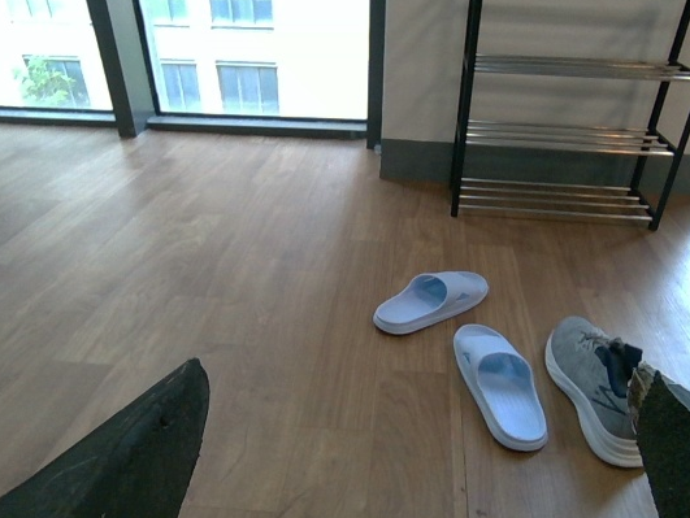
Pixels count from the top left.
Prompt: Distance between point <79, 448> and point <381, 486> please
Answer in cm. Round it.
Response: Approximately 63 centimeters.

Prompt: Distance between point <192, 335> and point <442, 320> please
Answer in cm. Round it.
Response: Approximately 43 centimeters.

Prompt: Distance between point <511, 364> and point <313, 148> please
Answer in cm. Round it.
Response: Approximately 115 centimeters.

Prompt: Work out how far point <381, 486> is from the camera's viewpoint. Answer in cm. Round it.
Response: Maybe 65 centimeters.

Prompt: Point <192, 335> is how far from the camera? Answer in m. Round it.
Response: 0.90 meters from the camera.

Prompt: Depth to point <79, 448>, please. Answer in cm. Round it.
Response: 8 centimeters or so.

